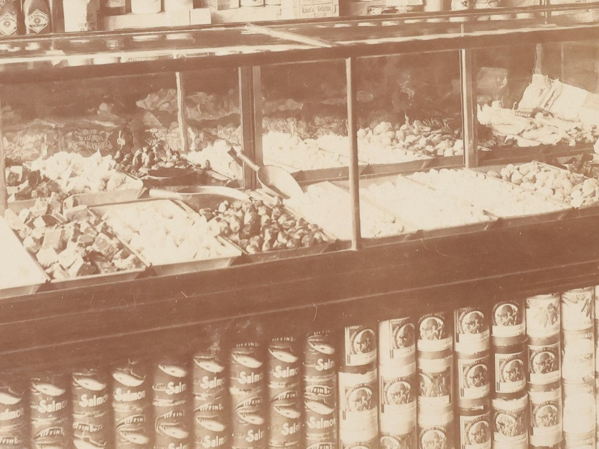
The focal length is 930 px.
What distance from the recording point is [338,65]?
307cm

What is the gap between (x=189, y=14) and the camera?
130 inches

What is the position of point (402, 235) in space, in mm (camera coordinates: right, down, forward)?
(225, 24, 2022)

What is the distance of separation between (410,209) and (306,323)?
458 millimetres

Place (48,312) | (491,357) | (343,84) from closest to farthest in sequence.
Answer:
(48,312)
(491,357)
(343,84)

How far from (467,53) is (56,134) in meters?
1.23

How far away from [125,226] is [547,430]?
1105mm

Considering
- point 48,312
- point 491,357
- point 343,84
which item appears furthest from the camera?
point 343,84

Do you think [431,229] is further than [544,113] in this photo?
No

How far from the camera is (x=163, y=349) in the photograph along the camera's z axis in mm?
1825

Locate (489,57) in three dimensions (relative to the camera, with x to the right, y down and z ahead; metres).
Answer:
(0.68, -0.60, 3.32)

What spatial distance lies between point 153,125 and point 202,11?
0.67 m

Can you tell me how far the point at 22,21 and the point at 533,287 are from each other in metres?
2.07

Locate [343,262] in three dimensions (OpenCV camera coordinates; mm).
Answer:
(93, 80, 1966)

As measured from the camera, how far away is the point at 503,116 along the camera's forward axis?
309 cm

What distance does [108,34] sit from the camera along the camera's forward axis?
98.6 inches

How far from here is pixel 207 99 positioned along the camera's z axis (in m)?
2.80

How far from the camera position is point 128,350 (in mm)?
1795

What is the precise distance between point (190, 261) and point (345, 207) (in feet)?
1.65

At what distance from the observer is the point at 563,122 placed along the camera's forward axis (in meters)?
3.03

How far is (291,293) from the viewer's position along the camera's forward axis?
191 centimetres

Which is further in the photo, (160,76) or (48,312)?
(160,76)

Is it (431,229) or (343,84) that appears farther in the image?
(343,84)
